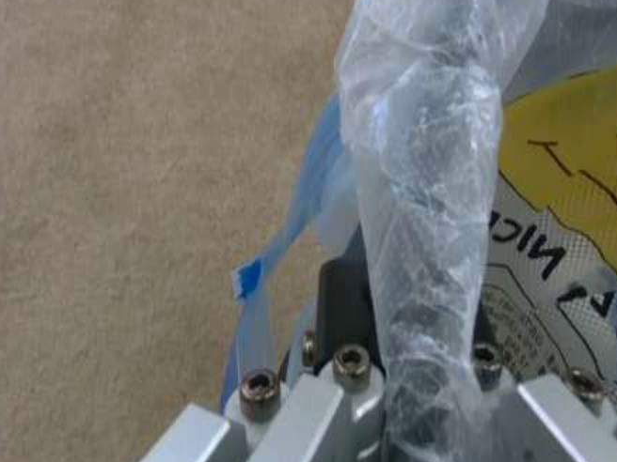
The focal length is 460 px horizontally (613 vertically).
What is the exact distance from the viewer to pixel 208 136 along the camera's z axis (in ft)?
1.699

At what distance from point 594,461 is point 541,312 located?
214 mm

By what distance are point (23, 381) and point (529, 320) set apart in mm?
393

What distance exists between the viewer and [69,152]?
495mm

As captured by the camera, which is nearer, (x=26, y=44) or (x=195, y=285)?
(x=195, y=285)

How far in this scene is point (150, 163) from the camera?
496 millimetres

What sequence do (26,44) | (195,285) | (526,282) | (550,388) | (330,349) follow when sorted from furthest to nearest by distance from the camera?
(26,44) > (195,285) > (526,282) > (330,349) > (550,388)

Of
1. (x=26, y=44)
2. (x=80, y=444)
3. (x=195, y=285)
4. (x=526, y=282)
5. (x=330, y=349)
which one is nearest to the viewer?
(x=330, y=349)

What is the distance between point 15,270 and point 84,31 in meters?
0.252

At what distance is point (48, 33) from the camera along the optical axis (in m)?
0.569

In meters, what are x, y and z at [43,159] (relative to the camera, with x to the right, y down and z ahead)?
(-0.268, -0.055, 0.489)

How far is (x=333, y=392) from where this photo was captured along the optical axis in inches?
3.37

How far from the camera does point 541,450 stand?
7.7cm

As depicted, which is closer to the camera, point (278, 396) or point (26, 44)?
point (278, 396)

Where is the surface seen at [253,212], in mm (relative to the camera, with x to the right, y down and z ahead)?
(-54, -14, 478)

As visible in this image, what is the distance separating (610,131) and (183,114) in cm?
44.2

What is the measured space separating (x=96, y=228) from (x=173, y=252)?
7.7cm

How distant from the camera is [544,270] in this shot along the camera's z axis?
9.73 inches

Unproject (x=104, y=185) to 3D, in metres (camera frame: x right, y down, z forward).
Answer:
(-0.204, -0.034, 0.480)

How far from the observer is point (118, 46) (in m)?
0.568

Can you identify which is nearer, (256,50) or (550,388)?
(550,388)

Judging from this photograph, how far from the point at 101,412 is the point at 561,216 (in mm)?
358

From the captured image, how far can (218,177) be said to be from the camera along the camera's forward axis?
49.4 centimetres
